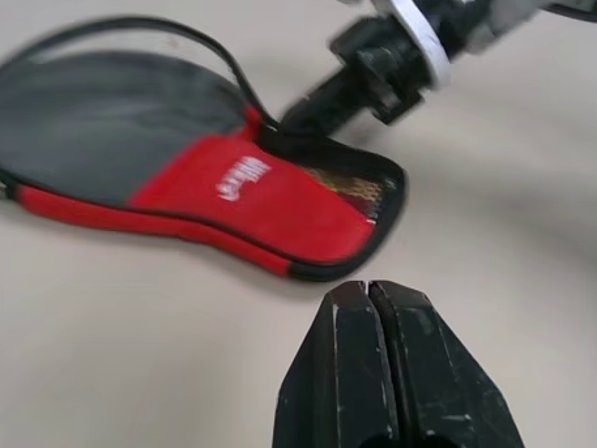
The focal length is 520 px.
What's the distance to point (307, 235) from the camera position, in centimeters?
27.5 cm from the camera.
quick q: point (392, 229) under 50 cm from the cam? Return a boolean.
True
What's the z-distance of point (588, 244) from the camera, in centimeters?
The camera is 30.7 cm from point (588, 244).
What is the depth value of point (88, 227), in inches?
The depth is 10.8 in.
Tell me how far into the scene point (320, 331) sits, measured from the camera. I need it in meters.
I'd estimate 0.074 m.
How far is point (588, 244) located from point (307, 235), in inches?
They're about 6.9 in apart.
